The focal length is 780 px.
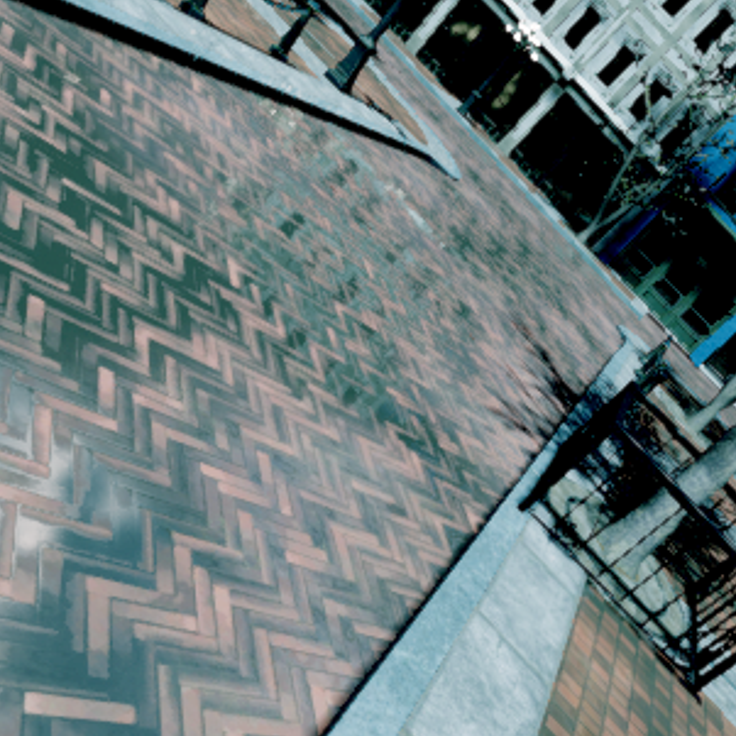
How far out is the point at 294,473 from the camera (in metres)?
4.49

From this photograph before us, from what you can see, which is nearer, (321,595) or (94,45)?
(321,595)

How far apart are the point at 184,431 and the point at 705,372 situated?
26851mm

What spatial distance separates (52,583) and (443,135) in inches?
771

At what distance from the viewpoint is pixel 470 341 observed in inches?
352

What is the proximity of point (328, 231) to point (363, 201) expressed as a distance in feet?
6.52

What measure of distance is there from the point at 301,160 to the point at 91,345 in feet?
18.9

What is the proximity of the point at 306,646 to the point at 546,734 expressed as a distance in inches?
58.2

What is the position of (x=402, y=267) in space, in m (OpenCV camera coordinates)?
(0.45, -1.09, 9.15)

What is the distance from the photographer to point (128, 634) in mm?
2952

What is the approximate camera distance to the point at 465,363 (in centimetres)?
820

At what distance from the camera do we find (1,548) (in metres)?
2.92

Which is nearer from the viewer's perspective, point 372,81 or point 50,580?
point 50,580

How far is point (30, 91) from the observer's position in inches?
232

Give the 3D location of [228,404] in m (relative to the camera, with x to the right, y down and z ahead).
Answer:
(-0.74, 0.23, 4.58)

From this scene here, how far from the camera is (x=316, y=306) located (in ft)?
21.4

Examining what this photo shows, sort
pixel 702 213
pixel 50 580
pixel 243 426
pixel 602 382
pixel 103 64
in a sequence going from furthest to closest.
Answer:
pixel 702 213 → pixel 602 382 → pixel 103 64 → pixel 243 426 → pixel 50 580

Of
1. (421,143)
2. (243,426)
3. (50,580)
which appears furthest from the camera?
(421,143)

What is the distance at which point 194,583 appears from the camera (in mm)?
3353

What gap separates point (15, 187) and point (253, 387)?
5.28ft

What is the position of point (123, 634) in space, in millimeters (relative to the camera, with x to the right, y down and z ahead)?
(-864, 981, 2939)

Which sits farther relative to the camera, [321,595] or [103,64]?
[103,64]

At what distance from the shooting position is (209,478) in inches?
156
